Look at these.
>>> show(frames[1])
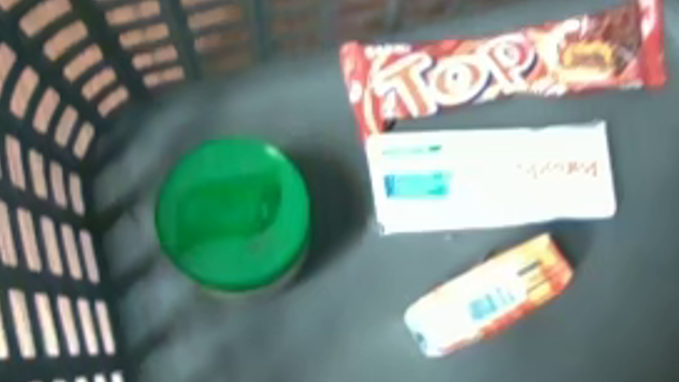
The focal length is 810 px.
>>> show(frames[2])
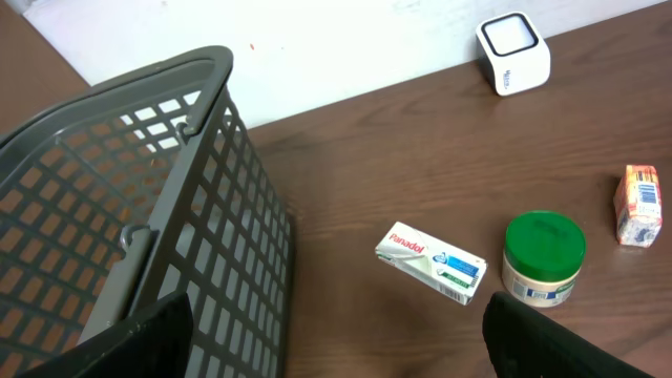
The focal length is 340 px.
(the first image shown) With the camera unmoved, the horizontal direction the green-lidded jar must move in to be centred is right.
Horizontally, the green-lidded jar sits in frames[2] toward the right.
